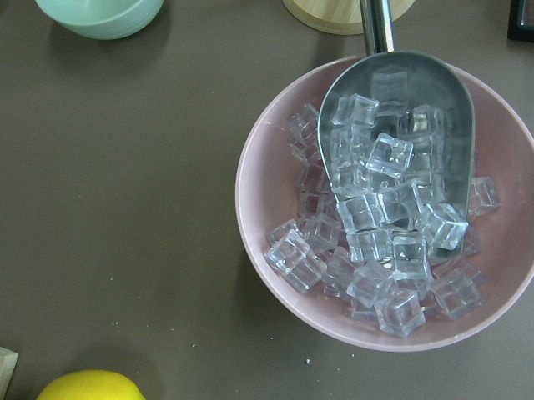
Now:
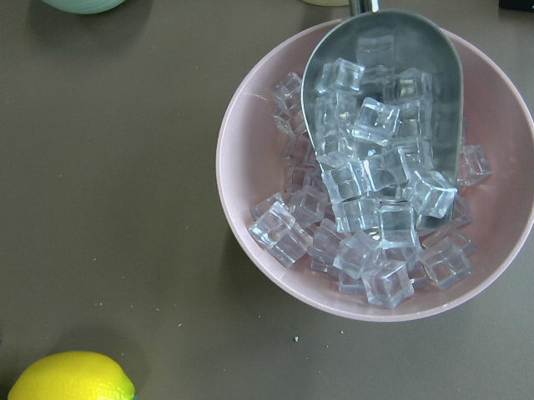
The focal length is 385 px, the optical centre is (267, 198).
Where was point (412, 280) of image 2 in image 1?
[423, 308]
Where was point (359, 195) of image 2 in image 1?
[373, 227]
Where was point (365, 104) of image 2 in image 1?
[379, 139]
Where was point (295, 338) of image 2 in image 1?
[307, 361]
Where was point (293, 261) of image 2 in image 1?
[307, 287]
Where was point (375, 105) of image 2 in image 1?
[389, 140]
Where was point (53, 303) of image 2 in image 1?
[70, 321]
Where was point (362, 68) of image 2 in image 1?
[376, 104]
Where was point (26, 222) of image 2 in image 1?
[45, 241]
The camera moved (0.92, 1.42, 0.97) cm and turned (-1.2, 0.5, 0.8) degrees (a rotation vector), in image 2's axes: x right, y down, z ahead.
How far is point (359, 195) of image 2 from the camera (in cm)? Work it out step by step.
In image 1: (373, 227)
Lens distortion: small
Without the rotation = (373, 227) rotated by (1.2, -0.5, -0.8) degrees = (370, 217)
Disparity in y = 217 − 195 = 22 px
Pixels from centre = 217 − 198 = 19 px
Depth = (focal length × move down − pixels from centre × move ahead) ÷ disparity = (385 × 1.42 − 19 × 0.97) ÷ 22 = (546.7 − 18.43) ÷ 22 = 528.27 ÷ 22 = 24.0 cm
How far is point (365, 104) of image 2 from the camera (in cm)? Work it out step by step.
In image 1: (379, 139)
Lens distortion: small
Without the rotation = (379, 139) rotated by (1.2, -0.5, -0.8) degrees = (375, 129)
Disparity in y = 129 − 104 = 25 px
Pixels from centre = 129 − 198 = -69 px
Depth = (focal length × move down − pixels from centre × move ahead) ÷ disparity = (385 × 1.42 − (-69) × 0.97) ÷ 25 = (546.7 − (-66.93)) ÷ 25 = 613.63 ÷ 25 = 24.5 cm
